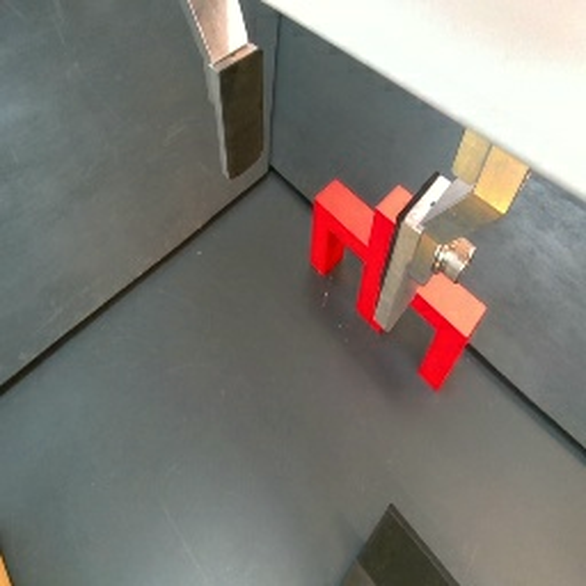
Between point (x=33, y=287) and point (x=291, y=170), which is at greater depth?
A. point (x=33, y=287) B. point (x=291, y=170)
B
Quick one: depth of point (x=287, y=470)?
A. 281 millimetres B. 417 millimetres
A
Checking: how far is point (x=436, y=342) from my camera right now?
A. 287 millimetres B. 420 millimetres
A
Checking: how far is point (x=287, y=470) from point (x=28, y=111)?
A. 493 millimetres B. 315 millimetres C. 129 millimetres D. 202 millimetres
B
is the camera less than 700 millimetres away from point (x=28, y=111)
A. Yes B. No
A
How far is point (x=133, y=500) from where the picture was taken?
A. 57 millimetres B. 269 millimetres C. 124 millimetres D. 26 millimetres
B
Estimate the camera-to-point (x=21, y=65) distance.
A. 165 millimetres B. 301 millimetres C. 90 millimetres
B
